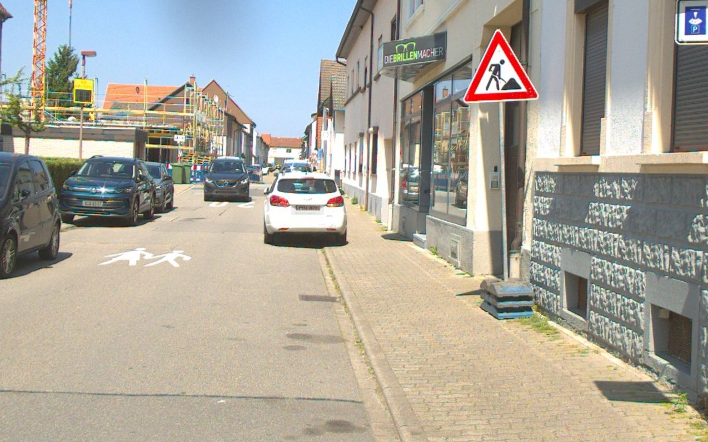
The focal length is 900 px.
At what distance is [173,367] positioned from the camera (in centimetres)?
706

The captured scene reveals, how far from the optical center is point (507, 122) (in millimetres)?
13242

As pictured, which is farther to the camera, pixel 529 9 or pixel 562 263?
pixel 529 9

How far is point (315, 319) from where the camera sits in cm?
972

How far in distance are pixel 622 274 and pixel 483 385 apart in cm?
162

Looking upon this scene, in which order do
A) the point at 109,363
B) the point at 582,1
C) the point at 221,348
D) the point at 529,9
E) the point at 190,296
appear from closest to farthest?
the point at 109,363 < the point at 221,348 < the point at 582,1 < the point at 529,9 < the point at 190,296

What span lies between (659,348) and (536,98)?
371cm

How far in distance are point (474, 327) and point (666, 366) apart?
2.68 metres

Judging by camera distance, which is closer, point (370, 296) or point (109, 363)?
point (109, 363)

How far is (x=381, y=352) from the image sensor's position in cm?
788

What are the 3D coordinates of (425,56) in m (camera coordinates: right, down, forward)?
(1.35, -2.97, 16.81)

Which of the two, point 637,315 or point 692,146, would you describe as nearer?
point 692,146

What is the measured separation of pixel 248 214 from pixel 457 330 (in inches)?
836

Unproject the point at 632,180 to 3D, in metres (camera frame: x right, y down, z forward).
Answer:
(2.28, -0.31, 7.29)

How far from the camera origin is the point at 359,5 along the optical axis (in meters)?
31.7

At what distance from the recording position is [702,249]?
19.9ft

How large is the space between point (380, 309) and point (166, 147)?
157ft

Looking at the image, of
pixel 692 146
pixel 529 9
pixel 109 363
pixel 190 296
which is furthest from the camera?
pixel 190 296

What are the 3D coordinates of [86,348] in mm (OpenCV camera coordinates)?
(-2253, 1023, 7663)

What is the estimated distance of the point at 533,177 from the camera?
33.9 feet

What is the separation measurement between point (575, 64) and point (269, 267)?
287 inches

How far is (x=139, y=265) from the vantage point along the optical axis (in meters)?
14.5

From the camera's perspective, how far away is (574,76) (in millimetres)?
8983
